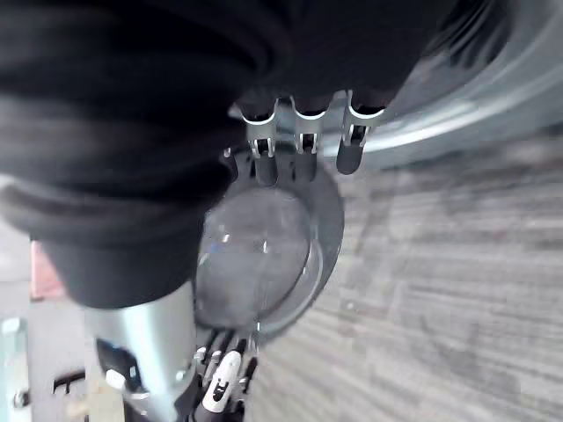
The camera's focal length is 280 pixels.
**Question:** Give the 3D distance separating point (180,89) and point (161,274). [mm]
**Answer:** Around 55 mm

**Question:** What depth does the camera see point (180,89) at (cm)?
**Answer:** Around 5.7 cm

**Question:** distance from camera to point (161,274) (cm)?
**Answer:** Around 8.7 cm

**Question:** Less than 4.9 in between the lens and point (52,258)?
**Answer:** Yes

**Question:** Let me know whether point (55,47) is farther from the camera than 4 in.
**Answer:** No

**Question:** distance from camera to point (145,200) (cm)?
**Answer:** Around 6.7 cm

